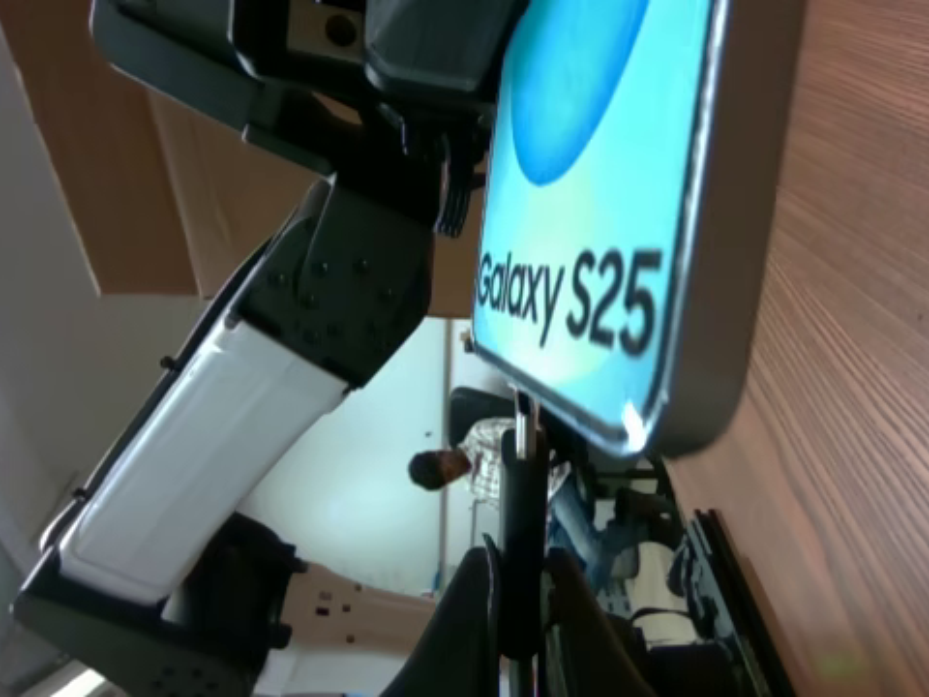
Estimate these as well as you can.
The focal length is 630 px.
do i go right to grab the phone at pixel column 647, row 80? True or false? True.
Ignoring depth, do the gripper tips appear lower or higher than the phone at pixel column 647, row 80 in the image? Lower.
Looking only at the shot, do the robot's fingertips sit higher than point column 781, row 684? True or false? True.
